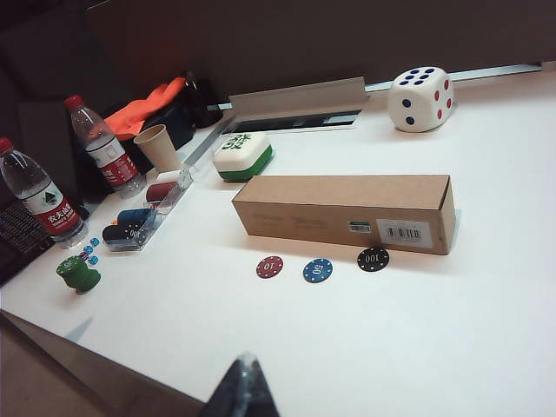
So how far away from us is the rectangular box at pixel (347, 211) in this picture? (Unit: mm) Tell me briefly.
Approximately 480 mm.
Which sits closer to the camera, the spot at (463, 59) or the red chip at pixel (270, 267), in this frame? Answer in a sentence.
It's the red chip at pixel (270, 267).
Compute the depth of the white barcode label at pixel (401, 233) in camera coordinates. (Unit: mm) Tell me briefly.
Estimated at 460 mm.
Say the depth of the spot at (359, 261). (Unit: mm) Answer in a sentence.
It's roughly 486 mm from the lens.
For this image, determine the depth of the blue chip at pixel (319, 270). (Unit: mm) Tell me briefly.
Roughly 497 mm from the viewpoint.
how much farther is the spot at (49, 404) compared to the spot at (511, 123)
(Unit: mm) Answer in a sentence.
The gap is 790 mm.
